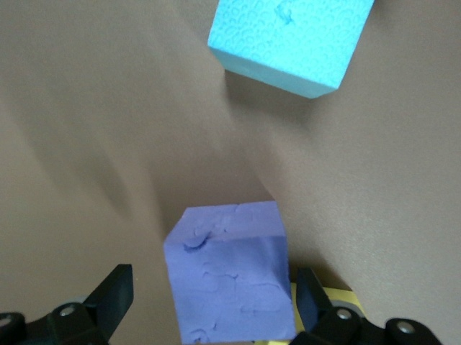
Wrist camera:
- Of the light blue block seen at (292, 39) and the purple block seen at (231, 277), which is nearer to your fingertips?
- Between the light blue block seen at (292, 39) and the purple block seen at (231, 277), my fingertips are closest to the purple block.
